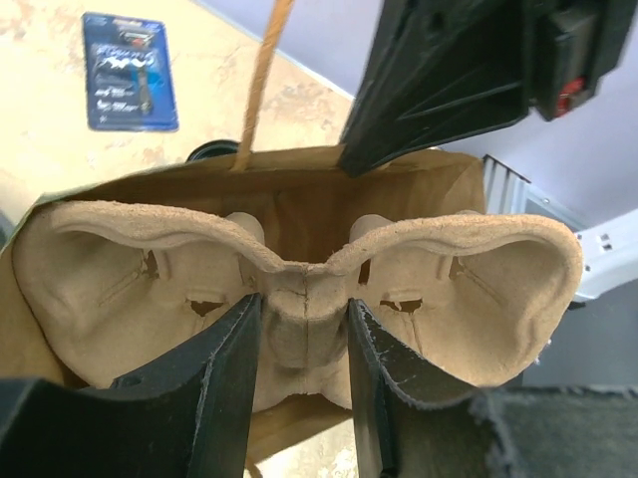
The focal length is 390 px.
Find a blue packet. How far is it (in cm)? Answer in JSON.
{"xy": [130, 70], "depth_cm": 51.1}
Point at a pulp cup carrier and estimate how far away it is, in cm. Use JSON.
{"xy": [299, 264], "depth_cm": 13.0}
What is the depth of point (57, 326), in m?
0.15
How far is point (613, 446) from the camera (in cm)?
3.1
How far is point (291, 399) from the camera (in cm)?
17.1
